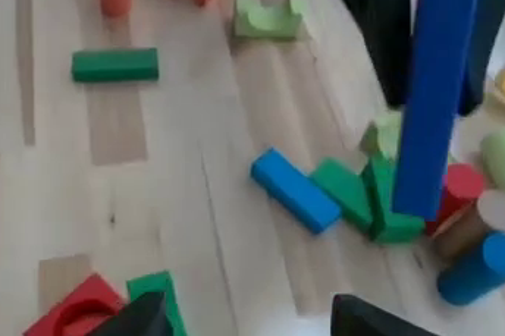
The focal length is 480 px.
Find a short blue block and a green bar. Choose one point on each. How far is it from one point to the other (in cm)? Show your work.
Short blue block: at (286, 184), depth ≈ 36.4 cm
Green bar: at (99, 65), depth ≈ 40.7 cm
Difference across the image ≈ 18.8 cm
Depth difference = 40.7 - 36.4 = 4.3 cm
Total distance = sqrt(difference across the image^2 + depth difference^2) = sqrt(18.8^2 + 4.3^2) = 19.3 cm
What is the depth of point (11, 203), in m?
0.361
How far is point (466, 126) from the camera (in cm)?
41.5
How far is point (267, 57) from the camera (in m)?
0.439
